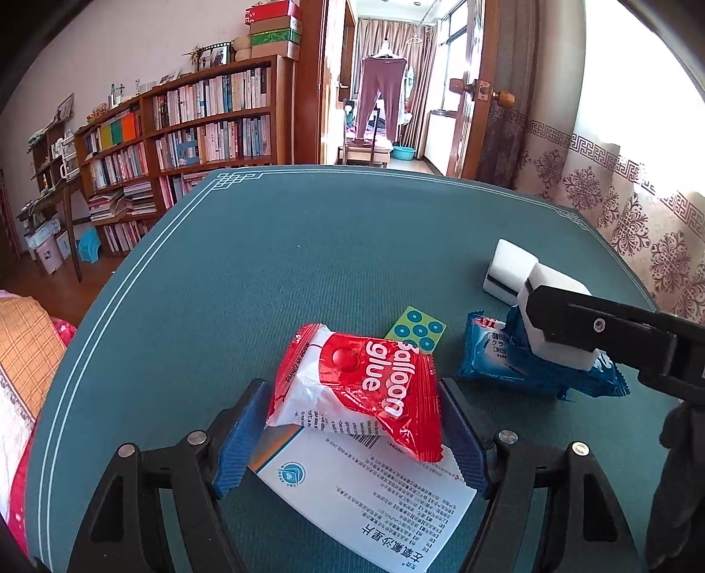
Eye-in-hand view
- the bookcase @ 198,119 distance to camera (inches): 36.8
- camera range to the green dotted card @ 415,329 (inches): 6.5
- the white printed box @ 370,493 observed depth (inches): 3.7
